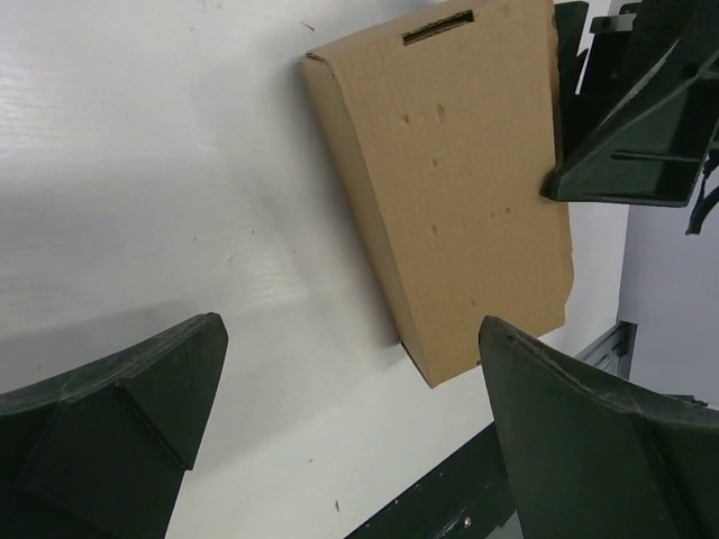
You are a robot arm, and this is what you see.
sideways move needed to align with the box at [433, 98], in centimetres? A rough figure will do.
3 cm right, roughly.
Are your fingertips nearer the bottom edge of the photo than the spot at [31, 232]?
Yes.
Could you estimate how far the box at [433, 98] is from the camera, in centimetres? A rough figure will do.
The depth is 18 cm.
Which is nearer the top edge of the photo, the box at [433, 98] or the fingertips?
The box at [433, 98] is closer to the top edge than the fingertips.
